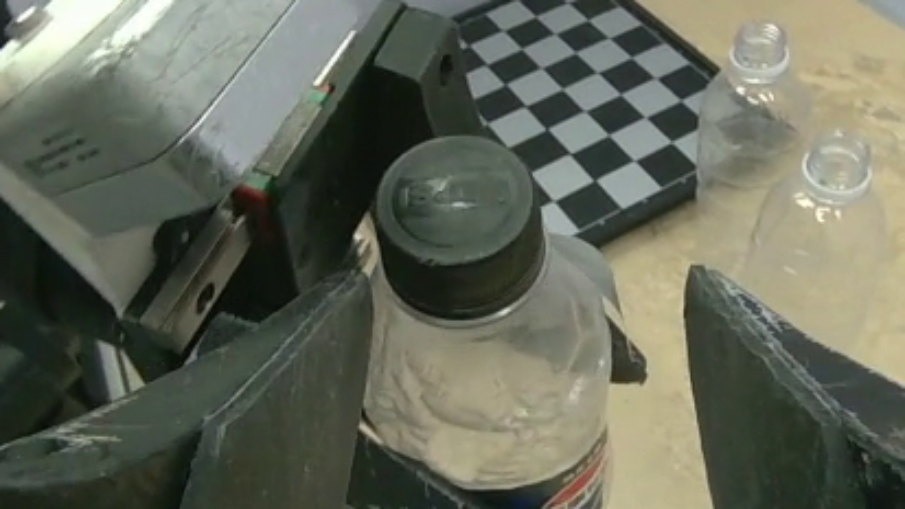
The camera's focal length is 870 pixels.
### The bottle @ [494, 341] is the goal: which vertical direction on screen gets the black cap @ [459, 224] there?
down

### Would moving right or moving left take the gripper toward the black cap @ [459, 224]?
left

